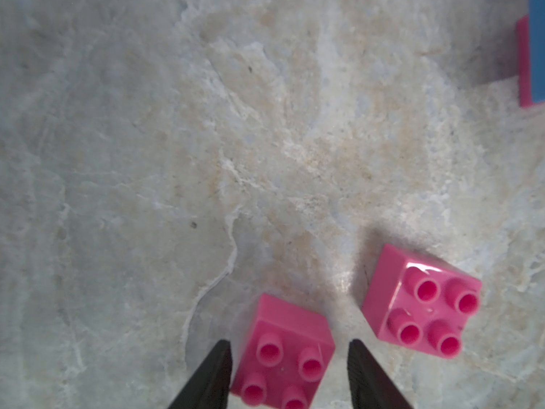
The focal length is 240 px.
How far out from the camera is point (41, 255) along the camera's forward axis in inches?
4.24

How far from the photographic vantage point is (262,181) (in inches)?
3.96

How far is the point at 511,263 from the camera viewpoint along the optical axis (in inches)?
3.99

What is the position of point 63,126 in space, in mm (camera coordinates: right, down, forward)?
(-80, -28, 101)

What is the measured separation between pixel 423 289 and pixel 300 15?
0.105m

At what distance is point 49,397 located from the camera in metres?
0.116

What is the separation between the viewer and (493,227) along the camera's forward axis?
0.100 metres

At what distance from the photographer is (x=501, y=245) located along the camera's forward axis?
0.100 metres

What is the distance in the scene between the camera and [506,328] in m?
0.105

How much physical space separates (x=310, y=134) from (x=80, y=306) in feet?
0.390

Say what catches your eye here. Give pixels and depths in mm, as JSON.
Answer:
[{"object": "single pink brick", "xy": [282, 362], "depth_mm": 86}]

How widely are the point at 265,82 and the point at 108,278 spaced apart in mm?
100

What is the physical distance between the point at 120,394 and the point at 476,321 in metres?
0.168

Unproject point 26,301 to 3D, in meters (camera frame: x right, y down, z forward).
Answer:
(-0.104, 0.039, 0.110)

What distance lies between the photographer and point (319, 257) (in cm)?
10.4
